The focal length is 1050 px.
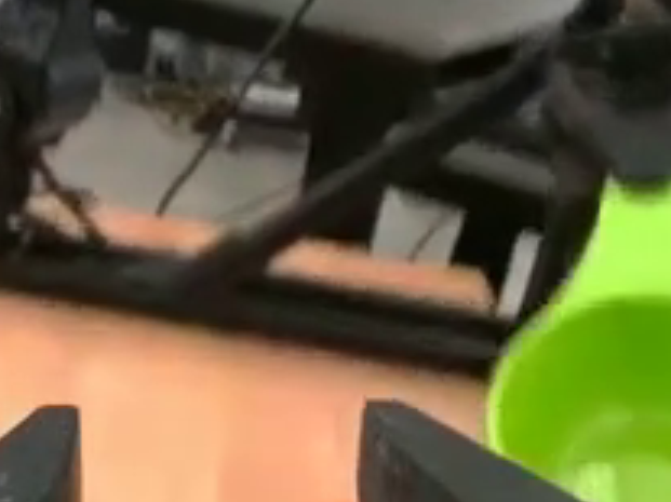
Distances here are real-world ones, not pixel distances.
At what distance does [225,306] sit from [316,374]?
7.1 centimetres

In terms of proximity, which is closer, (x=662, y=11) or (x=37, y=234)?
(x=662, y=11)

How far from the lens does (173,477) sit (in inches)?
20.10

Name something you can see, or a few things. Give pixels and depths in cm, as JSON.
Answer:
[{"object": "cup", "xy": [659, 412], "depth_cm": 32.0}]

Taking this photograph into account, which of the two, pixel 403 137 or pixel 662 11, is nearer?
pixel 662 11

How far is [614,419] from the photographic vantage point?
321 mm

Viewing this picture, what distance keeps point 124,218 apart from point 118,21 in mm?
344

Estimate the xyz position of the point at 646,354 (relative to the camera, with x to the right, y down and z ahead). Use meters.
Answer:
(0.085, 0.029, 0.317)

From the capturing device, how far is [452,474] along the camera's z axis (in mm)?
88

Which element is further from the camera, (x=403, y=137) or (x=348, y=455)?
(x=403, y=137)

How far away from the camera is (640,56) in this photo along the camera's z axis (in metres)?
0.393

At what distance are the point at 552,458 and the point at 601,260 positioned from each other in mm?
59

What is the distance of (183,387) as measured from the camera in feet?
1.940

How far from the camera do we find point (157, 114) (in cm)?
379.7

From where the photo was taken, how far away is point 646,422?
1.051ft

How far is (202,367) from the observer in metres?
0.617

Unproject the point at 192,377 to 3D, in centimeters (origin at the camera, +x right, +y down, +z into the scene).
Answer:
(-8.3, 7.3, 60.6)

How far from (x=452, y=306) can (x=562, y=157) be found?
1.073ft
